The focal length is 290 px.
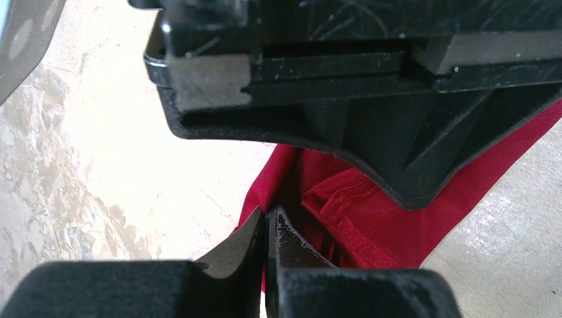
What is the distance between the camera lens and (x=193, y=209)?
20.0cm

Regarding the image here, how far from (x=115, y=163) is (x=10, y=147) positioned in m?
0.140

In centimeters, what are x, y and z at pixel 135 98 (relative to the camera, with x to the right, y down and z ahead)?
(-10.7, -4.5, 20.3)

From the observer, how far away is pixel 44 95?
0.787ft

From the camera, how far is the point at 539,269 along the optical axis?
0.131 metres

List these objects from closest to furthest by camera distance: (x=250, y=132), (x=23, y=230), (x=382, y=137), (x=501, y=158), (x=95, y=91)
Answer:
(x=250, y=132) → (x=382, y=137) → (x=501, y=158) → (x=95, y=91) → (x=23, y=230)

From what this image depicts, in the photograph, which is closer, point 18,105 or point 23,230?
point 18,105

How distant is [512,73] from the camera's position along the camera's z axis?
0.054 metres

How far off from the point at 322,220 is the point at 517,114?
0.086 meters

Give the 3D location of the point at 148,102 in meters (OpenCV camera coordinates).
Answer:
(-0.096, -0.042, 0.199)

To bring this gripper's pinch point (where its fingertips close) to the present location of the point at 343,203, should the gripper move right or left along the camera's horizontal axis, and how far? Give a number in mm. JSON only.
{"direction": "right", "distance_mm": 36}

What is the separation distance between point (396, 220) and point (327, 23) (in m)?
0.120

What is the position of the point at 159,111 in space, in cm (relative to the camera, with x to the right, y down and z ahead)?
(-8.7, -3.5, 19.7)

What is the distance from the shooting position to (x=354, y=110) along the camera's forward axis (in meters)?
0.074

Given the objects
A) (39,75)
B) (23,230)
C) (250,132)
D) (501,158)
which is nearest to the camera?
(250,132)

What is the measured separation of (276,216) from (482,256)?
0.104m

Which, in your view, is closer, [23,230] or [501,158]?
[501,158]

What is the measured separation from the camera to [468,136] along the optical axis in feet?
0.317

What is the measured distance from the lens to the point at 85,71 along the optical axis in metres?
0.217

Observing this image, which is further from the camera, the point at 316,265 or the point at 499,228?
the point at 499,228

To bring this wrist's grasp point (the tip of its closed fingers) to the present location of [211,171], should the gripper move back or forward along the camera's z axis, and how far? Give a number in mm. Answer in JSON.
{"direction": "forward", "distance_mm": 41}

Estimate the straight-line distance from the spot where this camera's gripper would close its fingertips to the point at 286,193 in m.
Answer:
0.012

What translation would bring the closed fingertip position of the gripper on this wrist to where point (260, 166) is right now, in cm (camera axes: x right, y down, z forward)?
(-0.8, -2.2, 2.7)

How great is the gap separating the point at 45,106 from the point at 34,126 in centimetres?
2.6

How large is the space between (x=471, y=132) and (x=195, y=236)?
178 mm

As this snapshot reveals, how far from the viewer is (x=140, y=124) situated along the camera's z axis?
20.5cm

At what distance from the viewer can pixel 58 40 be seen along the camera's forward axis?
223mm
